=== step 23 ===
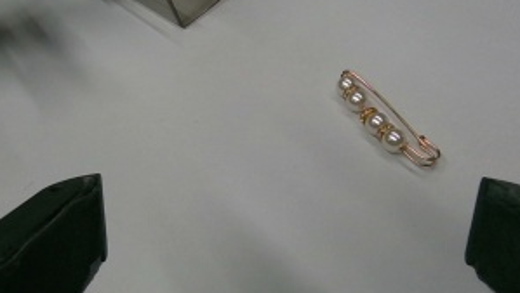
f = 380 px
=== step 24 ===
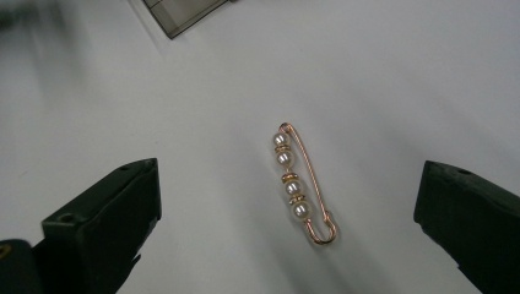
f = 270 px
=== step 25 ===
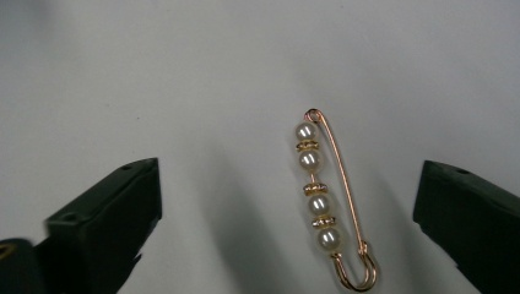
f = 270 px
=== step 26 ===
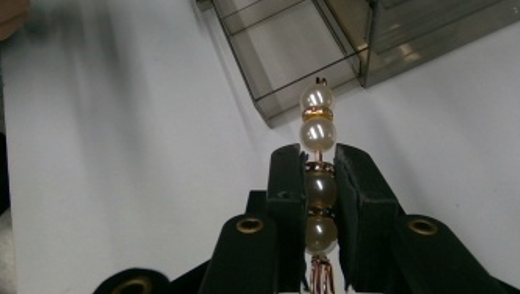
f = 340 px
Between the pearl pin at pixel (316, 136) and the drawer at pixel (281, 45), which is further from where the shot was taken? the drawer
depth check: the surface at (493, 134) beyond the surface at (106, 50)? no
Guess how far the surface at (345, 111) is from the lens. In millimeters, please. approx. 207 millimetres
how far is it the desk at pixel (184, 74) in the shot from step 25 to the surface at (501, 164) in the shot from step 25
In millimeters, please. approx. 150 millimetres
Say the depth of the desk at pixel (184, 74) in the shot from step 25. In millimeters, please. approx. 146 millimetres
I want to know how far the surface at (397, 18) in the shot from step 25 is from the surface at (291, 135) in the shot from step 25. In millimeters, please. approx. 82 millimetres
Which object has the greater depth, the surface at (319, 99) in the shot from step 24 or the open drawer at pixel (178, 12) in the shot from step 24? the open drawer at pixel (178, 12) in the shot from step 24
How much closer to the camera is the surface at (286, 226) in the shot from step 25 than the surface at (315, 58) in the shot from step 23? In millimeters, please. 128 millimetres
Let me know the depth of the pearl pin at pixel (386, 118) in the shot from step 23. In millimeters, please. approx. 195 millimetres
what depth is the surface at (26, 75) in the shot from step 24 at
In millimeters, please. approx. 253 millimetres
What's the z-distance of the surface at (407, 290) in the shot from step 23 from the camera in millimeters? approx. 147 millimetres
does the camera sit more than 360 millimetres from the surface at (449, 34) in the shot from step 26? no
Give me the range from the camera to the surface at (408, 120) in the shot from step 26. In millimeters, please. approx. 196 millimetres
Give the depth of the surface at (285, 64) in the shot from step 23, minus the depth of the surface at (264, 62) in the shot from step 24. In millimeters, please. 41 millimetres
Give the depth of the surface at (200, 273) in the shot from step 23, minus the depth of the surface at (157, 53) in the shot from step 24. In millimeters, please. -61 millimetres
